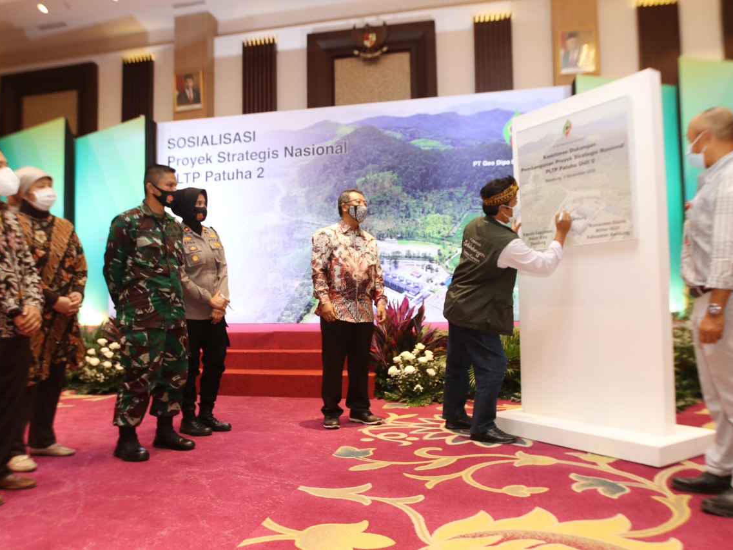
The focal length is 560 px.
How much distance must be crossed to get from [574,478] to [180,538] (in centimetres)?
158

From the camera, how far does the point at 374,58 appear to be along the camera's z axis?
764 cm

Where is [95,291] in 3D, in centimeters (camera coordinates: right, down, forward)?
(-359, 21, 737)

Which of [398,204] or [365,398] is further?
[398,204]

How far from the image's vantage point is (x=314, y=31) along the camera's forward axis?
25.8 ft

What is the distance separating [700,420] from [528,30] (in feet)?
18.2

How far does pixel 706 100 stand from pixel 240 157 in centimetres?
536

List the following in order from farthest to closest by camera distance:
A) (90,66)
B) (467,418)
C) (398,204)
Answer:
(90,66), (398,204), (467,418)

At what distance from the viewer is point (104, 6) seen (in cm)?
779

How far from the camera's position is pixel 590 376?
298cm

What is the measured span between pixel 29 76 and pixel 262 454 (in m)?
8.69

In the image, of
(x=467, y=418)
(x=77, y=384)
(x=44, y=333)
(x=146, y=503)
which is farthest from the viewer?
(x=77, y=384)

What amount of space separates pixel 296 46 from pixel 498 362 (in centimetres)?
637

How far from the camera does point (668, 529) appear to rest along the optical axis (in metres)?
1.82

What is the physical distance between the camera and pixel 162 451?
295 cm

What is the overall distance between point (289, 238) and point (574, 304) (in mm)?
4523

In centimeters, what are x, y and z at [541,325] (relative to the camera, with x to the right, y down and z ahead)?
(101, 29, 326)

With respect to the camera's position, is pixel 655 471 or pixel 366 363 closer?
pixel 655 471

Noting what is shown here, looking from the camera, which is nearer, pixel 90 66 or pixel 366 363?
pixel 366 363

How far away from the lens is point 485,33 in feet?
23.9

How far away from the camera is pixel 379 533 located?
5.95 feet

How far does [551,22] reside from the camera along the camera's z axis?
23.4ft

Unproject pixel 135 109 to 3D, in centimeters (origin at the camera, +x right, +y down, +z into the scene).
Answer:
(-343, -246, 829)
